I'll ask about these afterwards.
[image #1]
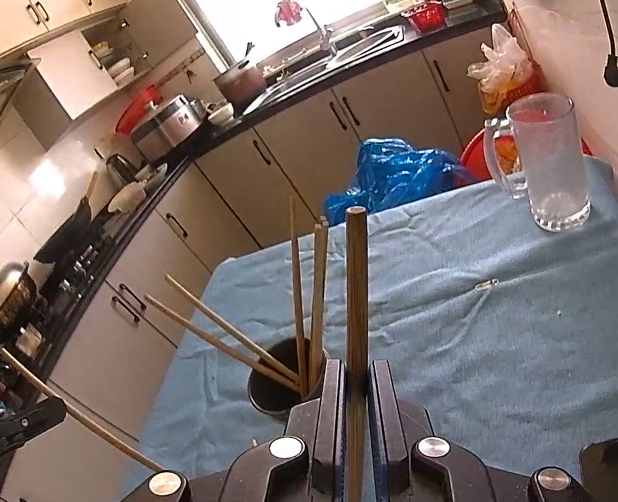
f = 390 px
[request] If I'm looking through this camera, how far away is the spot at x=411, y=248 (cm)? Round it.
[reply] 52 centimeters.
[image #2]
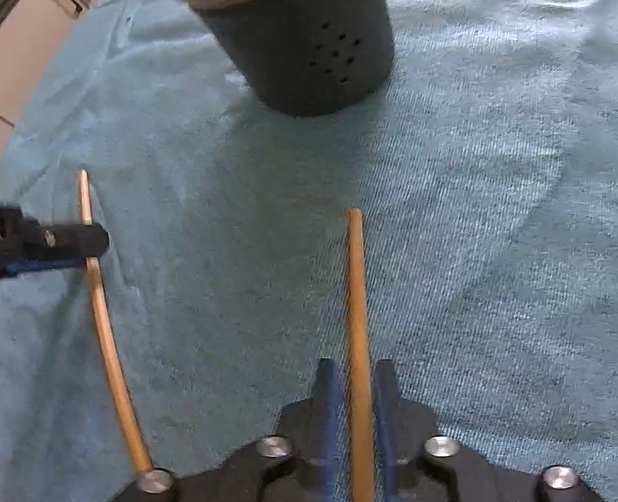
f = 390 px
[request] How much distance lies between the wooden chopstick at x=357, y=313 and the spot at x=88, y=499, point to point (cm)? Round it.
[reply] 18 centimeters.
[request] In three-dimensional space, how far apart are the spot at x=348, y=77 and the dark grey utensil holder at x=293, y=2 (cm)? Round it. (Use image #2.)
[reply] 5 centimeters.
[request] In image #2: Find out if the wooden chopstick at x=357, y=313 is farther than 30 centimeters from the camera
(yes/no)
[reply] No.
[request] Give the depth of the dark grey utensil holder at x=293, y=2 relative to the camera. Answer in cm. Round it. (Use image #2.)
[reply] 11 centimeters.
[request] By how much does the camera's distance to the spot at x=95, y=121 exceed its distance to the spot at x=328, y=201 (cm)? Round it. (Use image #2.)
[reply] 8 centimeters.
